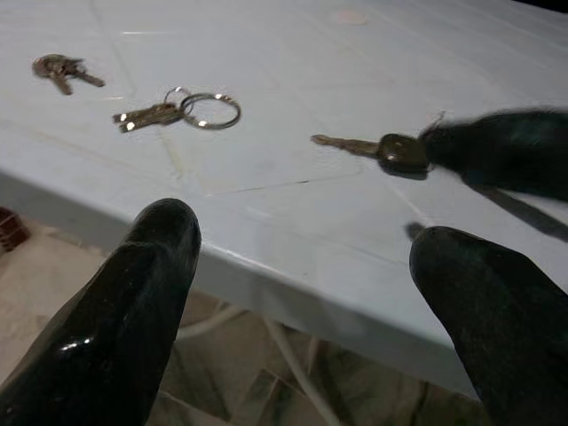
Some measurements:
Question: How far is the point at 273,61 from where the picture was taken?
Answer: About 12.5 inches from the camera.

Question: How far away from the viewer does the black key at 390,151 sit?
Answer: The camera is 9.1 inches from the black key at 390,151.

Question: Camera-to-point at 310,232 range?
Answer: I'd say 7.4 inches.

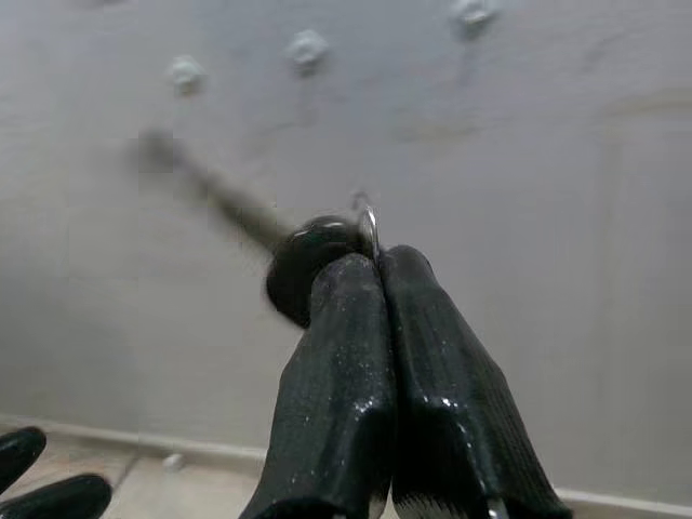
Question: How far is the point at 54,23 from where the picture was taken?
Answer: About 32.3 inches from the camera.

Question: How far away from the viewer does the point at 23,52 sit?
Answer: The camera is 33.5 inches from the point at 23,52.

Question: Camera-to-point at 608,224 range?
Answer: I'd say 24.4 inches.

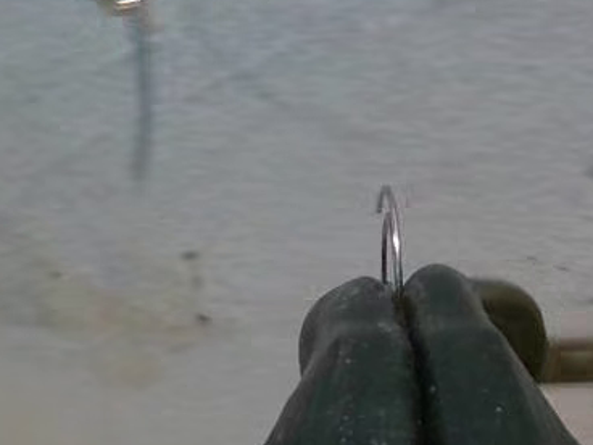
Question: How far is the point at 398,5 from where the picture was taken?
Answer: About 6.4 inches from the camera.

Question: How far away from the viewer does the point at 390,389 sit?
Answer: The camera is 2.5 inches from the point at 390,389.

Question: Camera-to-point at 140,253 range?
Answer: I'd say 9.3 inches.

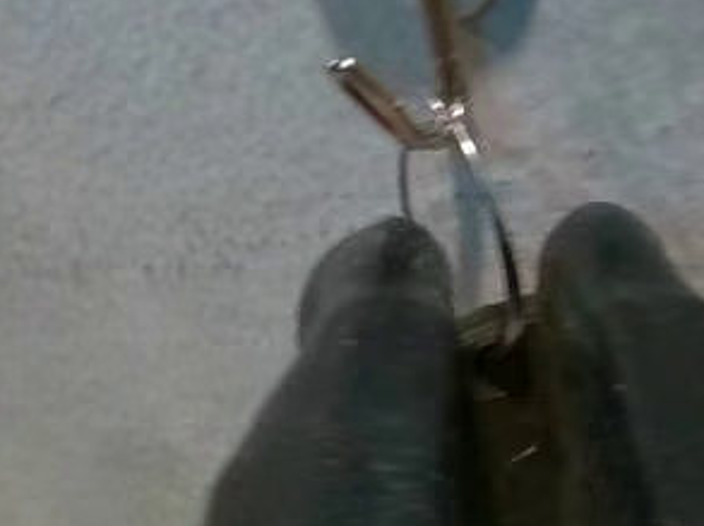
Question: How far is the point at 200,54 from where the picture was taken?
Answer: About 5.7 inches from the camera.

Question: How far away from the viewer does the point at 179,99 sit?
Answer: The camera is 6.0 inches from the point at 179,99.

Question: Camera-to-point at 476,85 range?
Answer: I'd say 4.7 inches.

